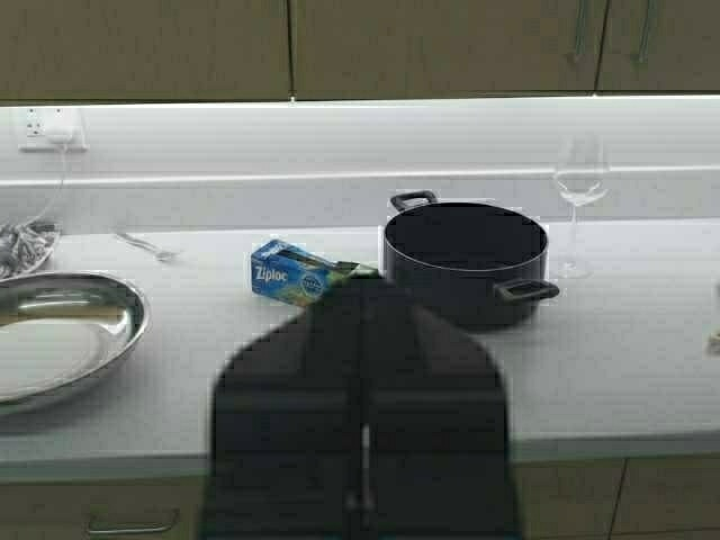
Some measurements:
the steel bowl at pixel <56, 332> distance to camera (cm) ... 95.7
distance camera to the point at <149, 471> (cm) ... 76.1
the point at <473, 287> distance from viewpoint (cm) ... 92.5
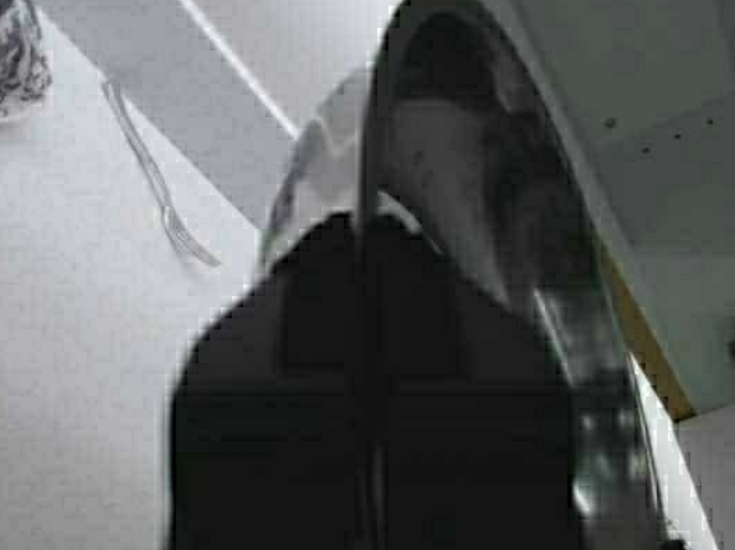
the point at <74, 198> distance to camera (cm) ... 63.9
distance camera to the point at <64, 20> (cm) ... 71.1
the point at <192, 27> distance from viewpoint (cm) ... 75.7
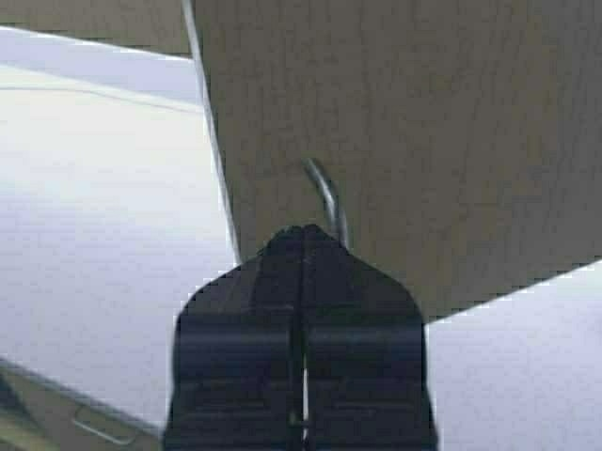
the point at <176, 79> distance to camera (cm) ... 107.1
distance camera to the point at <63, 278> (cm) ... 81.3
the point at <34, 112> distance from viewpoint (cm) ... 112.1
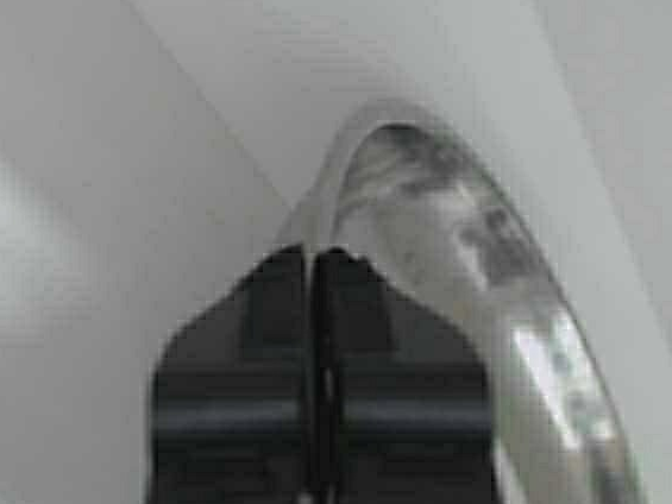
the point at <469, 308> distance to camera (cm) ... 34.8
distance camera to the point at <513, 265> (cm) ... 35.2
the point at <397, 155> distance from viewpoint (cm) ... 32.4
